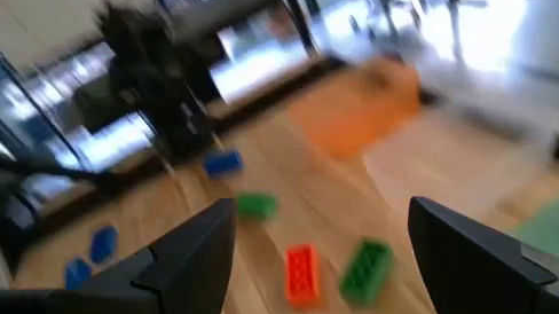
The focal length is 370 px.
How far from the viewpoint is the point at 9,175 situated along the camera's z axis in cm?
71.9

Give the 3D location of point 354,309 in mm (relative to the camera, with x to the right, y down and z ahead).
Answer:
(74, 151, 368)

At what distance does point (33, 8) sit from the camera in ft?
8.346

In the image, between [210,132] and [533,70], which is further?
[533,70]

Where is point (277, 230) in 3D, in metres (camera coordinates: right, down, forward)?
(-0.002, 0.097, 0.494)

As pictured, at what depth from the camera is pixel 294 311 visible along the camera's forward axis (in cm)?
39.2

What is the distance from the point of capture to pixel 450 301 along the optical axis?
8.3 cm

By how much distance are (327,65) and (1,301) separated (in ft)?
2.632

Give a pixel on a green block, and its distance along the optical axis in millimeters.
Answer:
(364, 268), 376 millimeters

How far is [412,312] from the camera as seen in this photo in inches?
13.54

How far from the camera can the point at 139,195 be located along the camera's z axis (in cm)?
71.2

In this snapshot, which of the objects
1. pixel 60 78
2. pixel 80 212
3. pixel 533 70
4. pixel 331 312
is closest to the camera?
pixel 331 312

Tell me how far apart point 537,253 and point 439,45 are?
271.5cm

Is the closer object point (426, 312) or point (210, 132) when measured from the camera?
point (426, 312)

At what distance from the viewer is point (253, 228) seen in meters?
0.515

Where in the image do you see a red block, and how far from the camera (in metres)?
[301,275], 0.396 metres

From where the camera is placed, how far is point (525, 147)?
36.8 cm

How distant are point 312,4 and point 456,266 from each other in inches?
125.89

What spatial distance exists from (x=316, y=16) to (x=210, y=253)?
322.0 cm
